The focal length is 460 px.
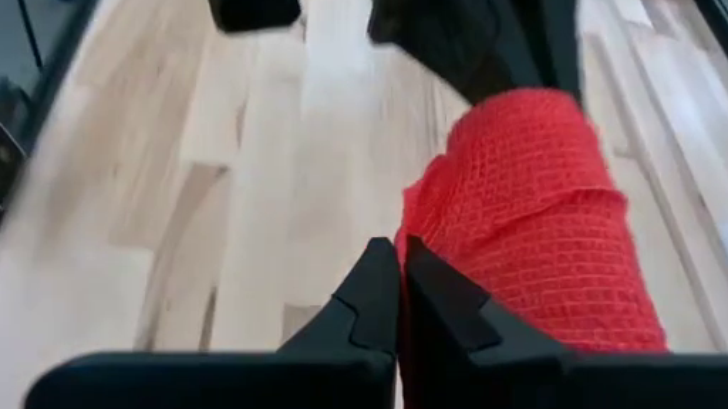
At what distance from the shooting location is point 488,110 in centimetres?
12.2

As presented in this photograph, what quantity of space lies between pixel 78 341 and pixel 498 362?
289 millimetres

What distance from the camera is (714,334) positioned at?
374 millimetres

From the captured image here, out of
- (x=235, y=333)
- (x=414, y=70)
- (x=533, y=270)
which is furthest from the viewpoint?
(x=414, y=70)

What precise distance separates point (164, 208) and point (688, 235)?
44.3 centimetres

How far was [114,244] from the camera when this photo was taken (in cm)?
30.2

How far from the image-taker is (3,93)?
299 millimetres

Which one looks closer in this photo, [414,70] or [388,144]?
[388,144]

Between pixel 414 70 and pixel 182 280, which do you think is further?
pixel 414 70

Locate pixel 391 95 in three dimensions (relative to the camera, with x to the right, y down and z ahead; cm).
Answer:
(2.5, -10.0, 42.0)

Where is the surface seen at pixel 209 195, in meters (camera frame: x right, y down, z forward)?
(-0.112, -0.007, 0.334)

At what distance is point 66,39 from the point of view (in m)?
0.369

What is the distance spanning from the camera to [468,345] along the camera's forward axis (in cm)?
6.2

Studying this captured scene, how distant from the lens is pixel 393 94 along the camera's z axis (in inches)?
16.60

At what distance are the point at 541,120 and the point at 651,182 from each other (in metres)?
0.400

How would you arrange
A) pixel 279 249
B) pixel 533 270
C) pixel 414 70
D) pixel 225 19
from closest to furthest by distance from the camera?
1. pixel 533 270
2. pixel 225 19
3. pixel 279 249
4. pixel 414 70

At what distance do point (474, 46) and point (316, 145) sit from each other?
0.246m

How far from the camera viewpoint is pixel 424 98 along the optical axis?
42.8 cm

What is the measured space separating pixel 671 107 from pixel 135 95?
53.9 centimetres

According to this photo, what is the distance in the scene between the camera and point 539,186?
0.105 meters

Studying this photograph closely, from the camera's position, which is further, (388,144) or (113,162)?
(388,144)

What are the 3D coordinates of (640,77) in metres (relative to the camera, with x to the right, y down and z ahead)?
(0.311, -0.144, 0.519)

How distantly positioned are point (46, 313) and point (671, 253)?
1.558 ft
